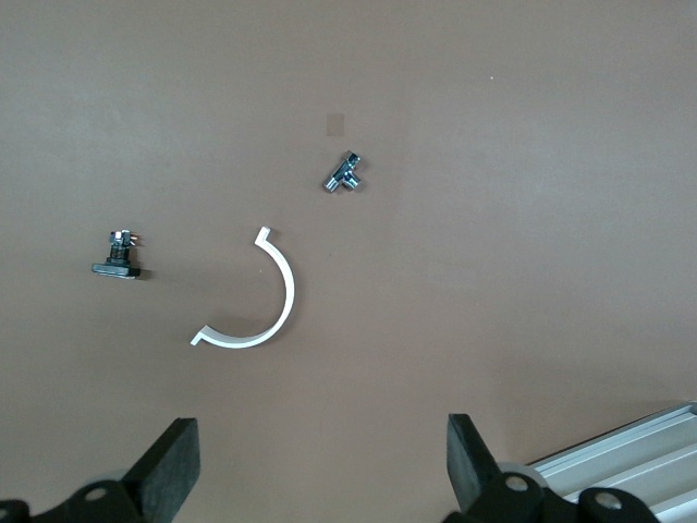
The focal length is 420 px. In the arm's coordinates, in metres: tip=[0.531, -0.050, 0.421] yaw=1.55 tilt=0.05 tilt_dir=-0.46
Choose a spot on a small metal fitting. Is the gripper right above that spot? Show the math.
Small metal fitting: at (344, 177)
Where the gripper would land: (351, 268)
Error right in the picture ≈ -0.007 m
Error up in the picture ≈ 0.124 m
Picture right, in the arm's axes = (cos(yaw), sin(yaw)) = (cos(1.55), sin(1.55)) = (0.021, 1.000)
Picture up, in the arm's axes = (-sin(yaw), cos(yaw)) = (-1.000, 0.021)
Move = error right × picture right + error up × picture up = -0.007 × (0.021, 1.000) + 0.124 × (-1.000, 0.021) = (-0.124, -0.004) m
Target = tip + move = (0.531, -0.050) + (-0.124, -0.004) = (0.407, -0.054) m
Distance to move = √((-0.124)² + (-0.004)²) = 0.124 m
Lined up (within 0.02 m)? 0.124 ≥ 0.02, so no
